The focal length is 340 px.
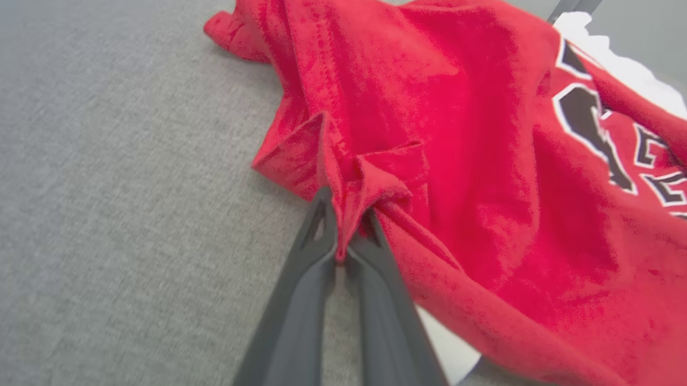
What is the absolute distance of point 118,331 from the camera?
11.4 cm

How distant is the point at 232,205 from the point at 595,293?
0.503 ft

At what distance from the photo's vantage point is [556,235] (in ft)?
0.484

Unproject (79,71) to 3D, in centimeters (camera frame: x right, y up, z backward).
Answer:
(-13.5, 6.2, -16.4)

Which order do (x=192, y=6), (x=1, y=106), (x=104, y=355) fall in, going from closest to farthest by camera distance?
(x=104, y=355)
(x=1, y=106)
(x=192, y=6)

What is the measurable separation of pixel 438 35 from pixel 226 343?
0.150m

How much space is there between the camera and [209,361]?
4.56 inches

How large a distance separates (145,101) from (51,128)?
4.1 cm

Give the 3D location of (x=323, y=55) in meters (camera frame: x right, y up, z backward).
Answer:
(-0.008, 0.059, -0.143)

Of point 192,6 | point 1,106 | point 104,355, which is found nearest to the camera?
point 104,355

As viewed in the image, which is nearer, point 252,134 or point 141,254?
point 141,254

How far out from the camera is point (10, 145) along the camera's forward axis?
136 mm

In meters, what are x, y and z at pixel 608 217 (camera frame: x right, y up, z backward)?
(0.106, -0.010, -0.139)

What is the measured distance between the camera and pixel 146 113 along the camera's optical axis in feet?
0.518

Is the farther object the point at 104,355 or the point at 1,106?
the point at 1,106

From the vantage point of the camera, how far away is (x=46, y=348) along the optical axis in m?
0.107

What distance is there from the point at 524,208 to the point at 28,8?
0.287 metres

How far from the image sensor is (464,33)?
0.144m

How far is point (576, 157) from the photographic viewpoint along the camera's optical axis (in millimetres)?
143

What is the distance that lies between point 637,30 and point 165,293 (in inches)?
33.89

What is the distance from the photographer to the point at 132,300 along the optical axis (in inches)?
4.67

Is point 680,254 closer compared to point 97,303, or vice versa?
point 97,303

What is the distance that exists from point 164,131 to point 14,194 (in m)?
0.062
